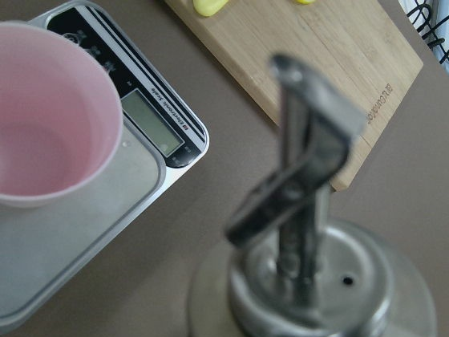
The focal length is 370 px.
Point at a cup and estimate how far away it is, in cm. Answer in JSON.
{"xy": [61, 112], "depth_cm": 20.9}
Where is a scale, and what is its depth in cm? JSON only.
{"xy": [49, 241], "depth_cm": 22.1}
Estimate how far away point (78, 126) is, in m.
0.21
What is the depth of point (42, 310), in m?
0.24
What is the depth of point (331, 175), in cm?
10.7
